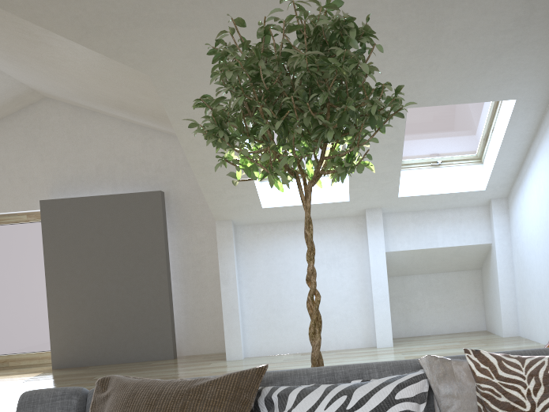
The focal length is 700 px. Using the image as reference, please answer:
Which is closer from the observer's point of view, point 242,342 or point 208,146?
point 208,146

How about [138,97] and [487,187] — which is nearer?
[138,97]

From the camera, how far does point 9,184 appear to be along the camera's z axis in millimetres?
10094

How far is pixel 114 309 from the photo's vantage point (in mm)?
9483

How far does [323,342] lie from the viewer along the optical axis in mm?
8666

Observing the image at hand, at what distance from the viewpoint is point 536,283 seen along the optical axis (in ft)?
24.4

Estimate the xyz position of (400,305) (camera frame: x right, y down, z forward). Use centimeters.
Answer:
(173, 136, 943)

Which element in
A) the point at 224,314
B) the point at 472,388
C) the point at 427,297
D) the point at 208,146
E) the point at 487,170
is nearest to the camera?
the point at 472,388

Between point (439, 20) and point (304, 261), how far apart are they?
3.93 metres

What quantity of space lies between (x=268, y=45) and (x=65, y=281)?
758 centimetres

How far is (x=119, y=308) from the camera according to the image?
373 inches

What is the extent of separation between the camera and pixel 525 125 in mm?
7021

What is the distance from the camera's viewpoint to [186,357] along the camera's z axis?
30.8ft

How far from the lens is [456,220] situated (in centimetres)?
865

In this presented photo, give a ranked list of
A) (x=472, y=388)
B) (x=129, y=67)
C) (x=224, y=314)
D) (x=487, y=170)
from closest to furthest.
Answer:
(x=472, y=388) < (x=129, y=67) < (x=487, y=170) < (x=224, y=314)

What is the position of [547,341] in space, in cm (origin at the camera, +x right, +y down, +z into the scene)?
(291, 144, 719)

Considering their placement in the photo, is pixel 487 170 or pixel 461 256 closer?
pixel 487 170

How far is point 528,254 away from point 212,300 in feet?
14.1

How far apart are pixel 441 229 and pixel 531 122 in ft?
6.84

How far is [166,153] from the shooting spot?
9.94 meters

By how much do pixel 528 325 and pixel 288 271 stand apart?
9.79 ft

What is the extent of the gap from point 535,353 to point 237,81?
4.80 feet

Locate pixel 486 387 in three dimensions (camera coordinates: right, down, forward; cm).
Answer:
(57, 49, 183)
